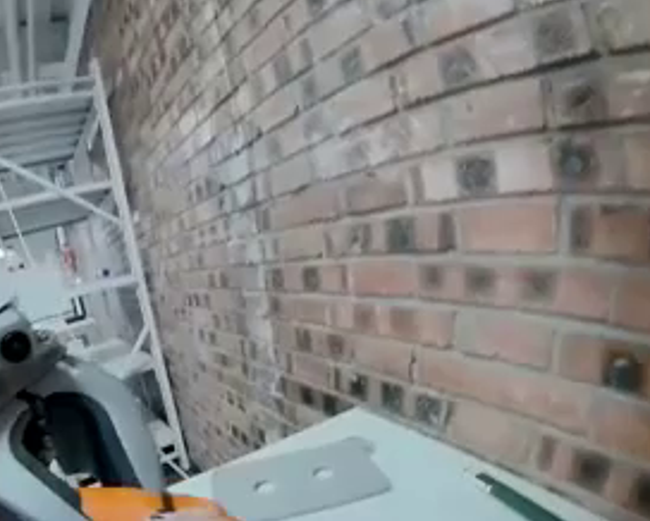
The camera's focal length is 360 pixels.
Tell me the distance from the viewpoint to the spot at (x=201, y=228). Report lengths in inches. ~38.0 inches
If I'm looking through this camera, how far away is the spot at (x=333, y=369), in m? ~0.652 metres
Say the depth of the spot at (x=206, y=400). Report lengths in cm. ~114.7 centimetres
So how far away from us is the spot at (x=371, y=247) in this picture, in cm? ~56.5 centimetres
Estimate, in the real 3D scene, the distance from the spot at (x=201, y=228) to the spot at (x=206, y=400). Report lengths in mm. ~607 millimetres
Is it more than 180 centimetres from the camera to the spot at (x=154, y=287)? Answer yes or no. no
